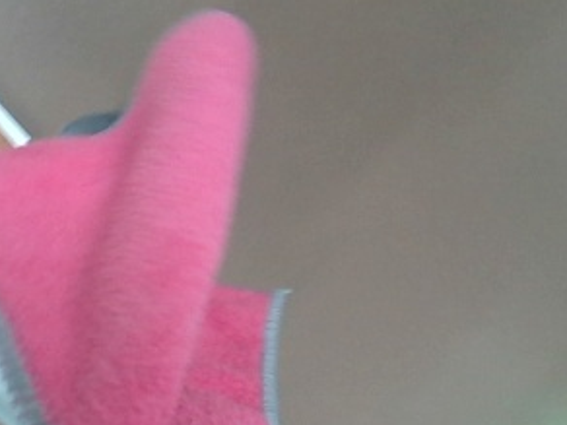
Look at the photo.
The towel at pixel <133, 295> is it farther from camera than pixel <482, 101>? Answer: No
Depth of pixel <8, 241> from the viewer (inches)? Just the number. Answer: 6.5
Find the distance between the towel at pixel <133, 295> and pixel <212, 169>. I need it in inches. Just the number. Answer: 1.9
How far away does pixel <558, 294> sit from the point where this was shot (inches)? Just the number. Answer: 21.7
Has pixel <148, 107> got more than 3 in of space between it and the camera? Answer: Yes
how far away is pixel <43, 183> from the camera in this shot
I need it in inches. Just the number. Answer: 7.2
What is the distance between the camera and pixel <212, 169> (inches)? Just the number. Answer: 7.7
